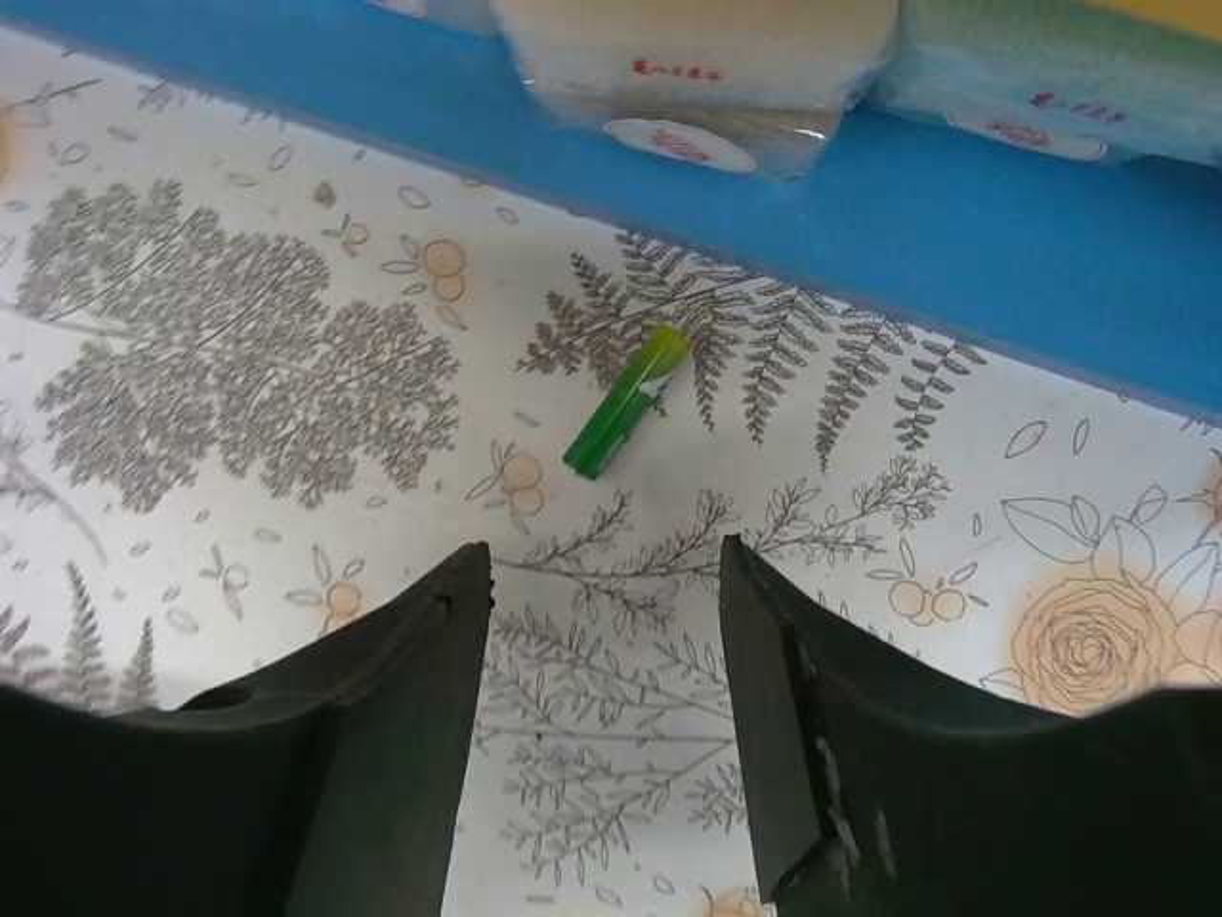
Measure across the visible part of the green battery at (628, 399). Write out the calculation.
True size ≈ 4.3 cm
Endpoints: (577, 472), (676, 333)
Size in pixels = √((676 − 577)² + (472 − 333)²) = 171 px
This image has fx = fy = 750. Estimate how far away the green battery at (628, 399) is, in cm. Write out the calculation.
Depth = focal length × true size ÷ size in pixels = 750 × 4.3 ÷ 171 = 18.9 cm
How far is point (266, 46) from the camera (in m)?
0.187
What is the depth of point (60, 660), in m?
0.213
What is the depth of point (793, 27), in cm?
12.4
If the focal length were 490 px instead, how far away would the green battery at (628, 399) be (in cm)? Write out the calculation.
Depth = focal length × true size ÷ size in pixels = 490 × 4.3 ÷ 171 = 12.3 cm
